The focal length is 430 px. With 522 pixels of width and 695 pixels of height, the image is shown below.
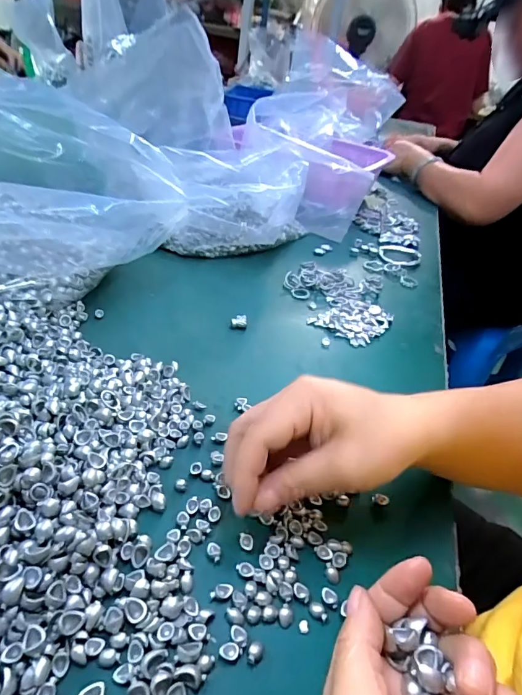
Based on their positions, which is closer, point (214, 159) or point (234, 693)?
point (234, 693)

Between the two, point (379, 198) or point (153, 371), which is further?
point (379, 198)

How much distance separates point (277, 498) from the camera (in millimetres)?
236

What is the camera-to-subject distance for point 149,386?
1.114 feet

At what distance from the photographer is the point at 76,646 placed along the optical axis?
193 mm

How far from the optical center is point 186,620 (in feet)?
0.694

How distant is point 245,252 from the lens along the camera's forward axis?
0.574 m

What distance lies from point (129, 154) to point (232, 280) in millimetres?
173

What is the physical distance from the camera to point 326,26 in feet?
4.251

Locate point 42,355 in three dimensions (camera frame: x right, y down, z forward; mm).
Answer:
(-175, 7, 336)

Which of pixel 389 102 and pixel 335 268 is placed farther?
pixel 389 102

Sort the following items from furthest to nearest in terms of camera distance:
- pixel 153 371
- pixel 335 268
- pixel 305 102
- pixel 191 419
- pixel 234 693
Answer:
1. pixel 305 102
2. pixel 335 268
3. pixel 153 371
4. pixel 191 419
5. pixel 234 693

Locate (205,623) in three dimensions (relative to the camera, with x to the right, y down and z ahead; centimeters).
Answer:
(-2.8, 14.0, 21.2)

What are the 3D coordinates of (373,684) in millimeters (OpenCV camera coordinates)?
(42, 127, 159)

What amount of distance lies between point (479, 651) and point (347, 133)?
2.688 ft

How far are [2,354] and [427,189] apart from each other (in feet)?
2.665

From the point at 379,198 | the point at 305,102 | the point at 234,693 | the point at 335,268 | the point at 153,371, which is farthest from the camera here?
the point at 379,198

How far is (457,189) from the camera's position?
2.630ft

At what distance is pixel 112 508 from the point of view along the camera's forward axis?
0.250 m

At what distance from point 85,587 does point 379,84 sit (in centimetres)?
86.6

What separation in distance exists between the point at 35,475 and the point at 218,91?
533mm

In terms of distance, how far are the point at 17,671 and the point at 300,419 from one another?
6.88 inches

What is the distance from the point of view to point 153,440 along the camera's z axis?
0.298m
